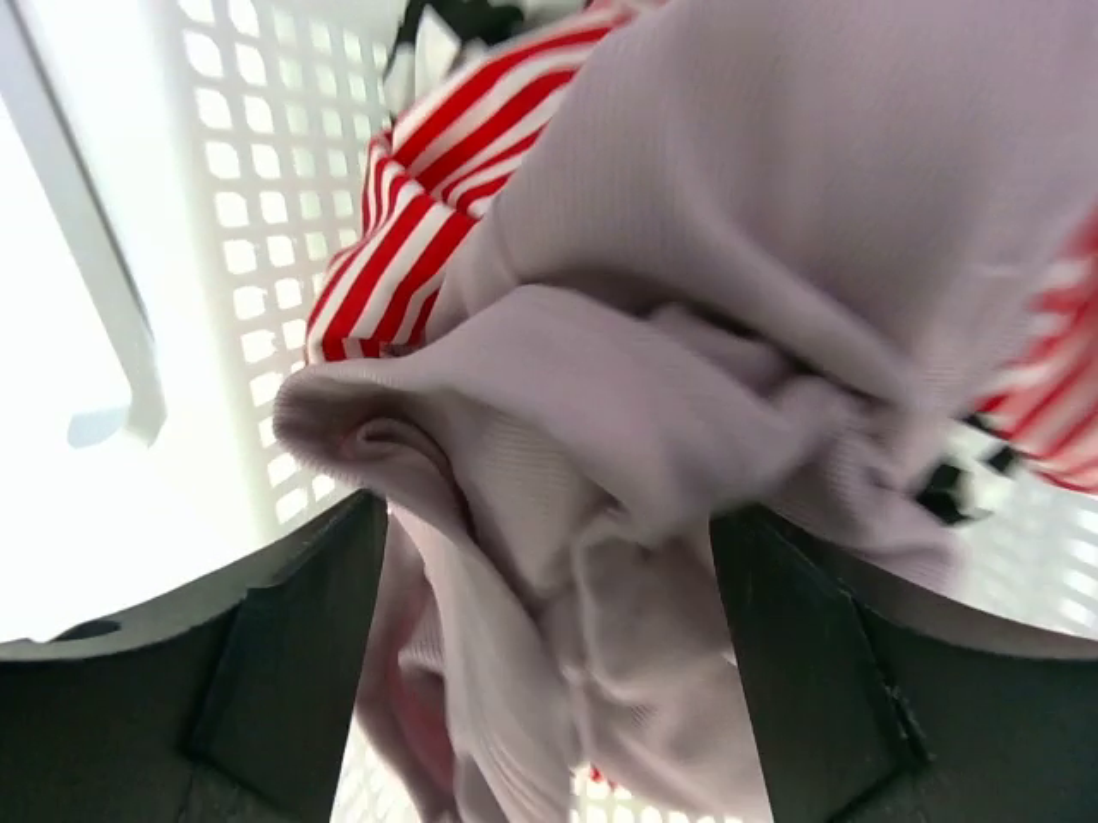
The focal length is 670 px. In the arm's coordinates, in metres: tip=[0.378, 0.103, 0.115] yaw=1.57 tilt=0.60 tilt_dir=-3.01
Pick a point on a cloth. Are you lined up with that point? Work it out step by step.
Cloth: at (779, 227)
Spot straight below the gripper: (547, 506)
Error right in the image: about 0.037 m
Error up in the image: about 0.059 m
Image right, in the arm's axes = (cos(yaw), sin(yaw)) = (cos(1.57), sin(1.57)) = (0.001, 1.000)
Image up, in the arm's axes = (-sin(yaw), cos(yaw)) = (-1.000, 0.001)
Move = error right * image right + error up * image up = 0.037 * (0.001, 1.000) + 0.059 * (-1.000, 0.001) = (-0.059, 0.037) m
Target = tip + move = (0.378, 0.103) + (-0.059, 0.037) = (0.319, 0.140) m
Distance to move = sqrt((-0.059)^2 + 0.037^2) = 0.070 m
Lined up (within 0.02 m)? 0.070 >= 0.02, so no
